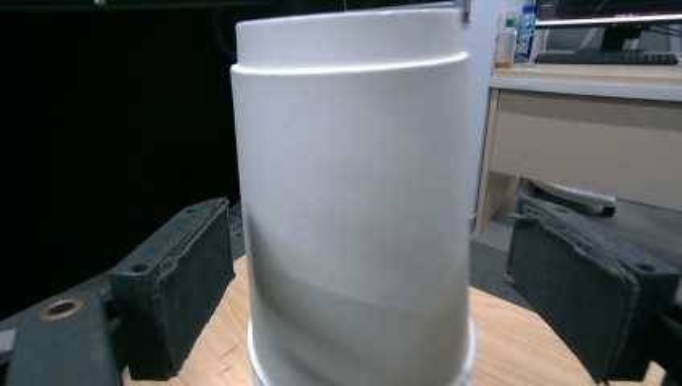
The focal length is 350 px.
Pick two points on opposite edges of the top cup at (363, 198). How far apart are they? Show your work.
Physical size ≈ 6.4 cm
Endpoints: (241, 201), (466, 196)
Apparent size = sqrt((466 - 241)^2 + (201 - 196)^2) = 225 px
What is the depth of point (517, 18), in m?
1.299
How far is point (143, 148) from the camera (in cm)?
121.8
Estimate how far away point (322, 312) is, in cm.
10.0
